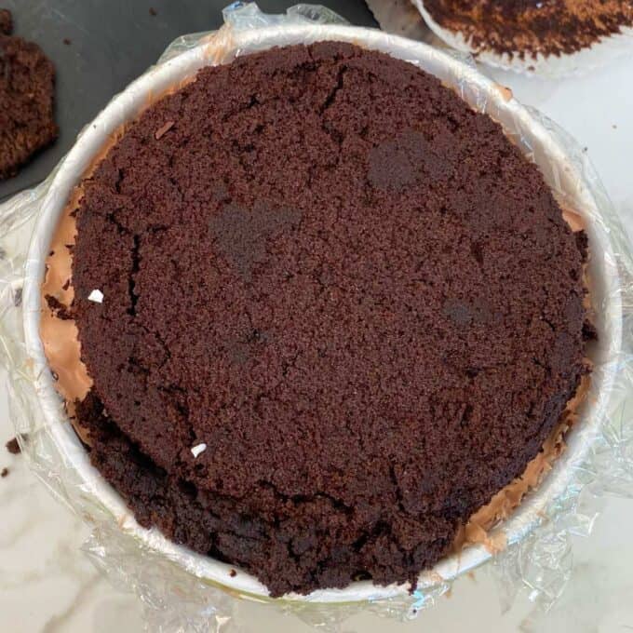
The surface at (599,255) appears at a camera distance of 394 millimeters.
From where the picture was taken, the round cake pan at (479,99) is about 400 millimeters away.
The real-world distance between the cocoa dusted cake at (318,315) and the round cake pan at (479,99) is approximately 107 millimeters.
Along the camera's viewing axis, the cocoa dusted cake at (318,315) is 365 millimeters out.
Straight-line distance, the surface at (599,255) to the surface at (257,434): 143 millimeters.
